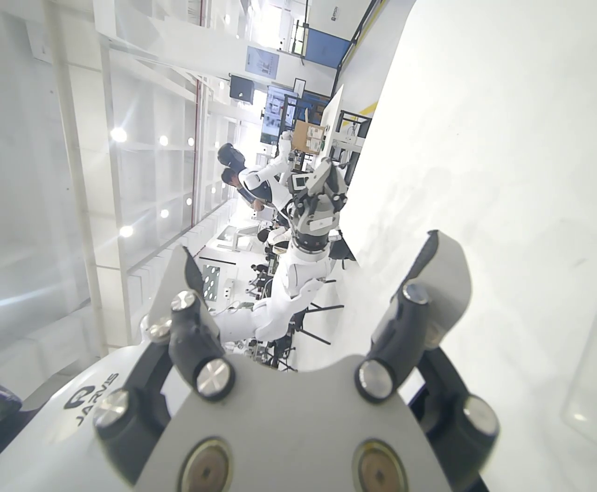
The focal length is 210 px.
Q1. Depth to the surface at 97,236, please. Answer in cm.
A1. about 306.4 centimeters

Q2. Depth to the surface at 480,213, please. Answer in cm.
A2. about 22.4 centimeters

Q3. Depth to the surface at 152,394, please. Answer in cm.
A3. about 6.8 centimeters

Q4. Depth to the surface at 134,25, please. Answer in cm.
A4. about 258.5 centimeters

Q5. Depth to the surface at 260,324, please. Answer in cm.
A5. about 55.3 centimeters

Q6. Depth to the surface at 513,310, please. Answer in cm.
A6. about 17.4 centimeters

